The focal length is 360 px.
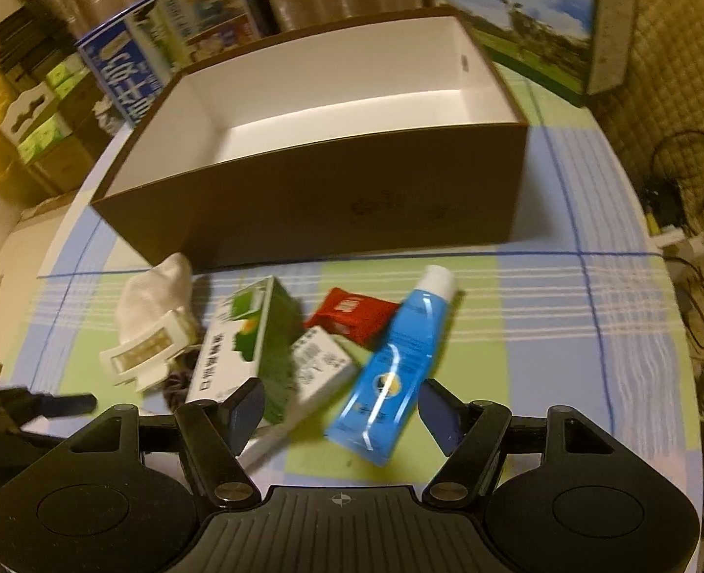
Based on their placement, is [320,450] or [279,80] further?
[279,80]

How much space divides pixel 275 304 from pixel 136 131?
0.817 feet

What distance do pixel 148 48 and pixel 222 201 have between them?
436 mm

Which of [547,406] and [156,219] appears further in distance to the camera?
[156,219]

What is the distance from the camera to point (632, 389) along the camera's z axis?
0.648 ft

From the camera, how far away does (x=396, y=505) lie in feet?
0.174

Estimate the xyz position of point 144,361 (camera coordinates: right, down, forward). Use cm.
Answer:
(-16.7, 5.9, 25.8)

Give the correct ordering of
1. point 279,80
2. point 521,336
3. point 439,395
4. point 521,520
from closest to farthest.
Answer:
1. point 521,520
2. point 439,395
3. point 521,336
4. point 279,80

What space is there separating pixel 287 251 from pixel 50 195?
1.504 meters

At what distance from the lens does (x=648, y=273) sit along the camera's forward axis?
0.778 feet

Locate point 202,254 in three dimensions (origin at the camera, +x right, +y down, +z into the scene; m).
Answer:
(-0.135, -0.030, 0.312)

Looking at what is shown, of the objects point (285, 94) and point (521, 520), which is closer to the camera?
point (521, 520)

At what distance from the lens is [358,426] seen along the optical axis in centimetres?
23.1

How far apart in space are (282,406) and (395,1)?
4.874 feet

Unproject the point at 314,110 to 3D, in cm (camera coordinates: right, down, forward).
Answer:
(-4.7, -22.9, 43.5)

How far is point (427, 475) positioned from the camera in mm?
207

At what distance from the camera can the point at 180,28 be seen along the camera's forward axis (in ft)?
1.404

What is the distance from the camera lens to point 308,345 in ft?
0.809

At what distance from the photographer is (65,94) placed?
38.96 inches

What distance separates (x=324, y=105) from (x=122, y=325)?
1.154ft

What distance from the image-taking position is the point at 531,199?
30.0cm

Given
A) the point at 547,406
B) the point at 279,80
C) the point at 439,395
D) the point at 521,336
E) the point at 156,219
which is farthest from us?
the point at 279,80

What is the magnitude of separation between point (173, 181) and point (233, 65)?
24.4 cm
